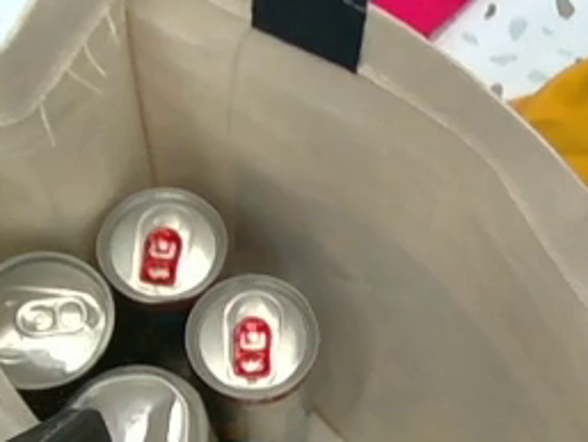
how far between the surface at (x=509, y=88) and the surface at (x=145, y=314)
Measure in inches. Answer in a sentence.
The segment joining the surface at (x=509, y=88) and the surface at (x=145, y=314) has a length of 12.5 in.
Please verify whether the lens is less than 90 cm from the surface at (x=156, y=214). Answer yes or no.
yes
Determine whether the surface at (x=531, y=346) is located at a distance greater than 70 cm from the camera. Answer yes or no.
no
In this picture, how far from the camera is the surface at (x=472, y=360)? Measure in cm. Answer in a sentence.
The camera is separated from the surface at (x=472, y=360) by 34.3 cm.
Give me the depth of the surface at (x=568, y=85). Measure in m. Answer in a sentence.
Looking through the camera, the surface at (x=568, y=85) is about 0.518 m away.
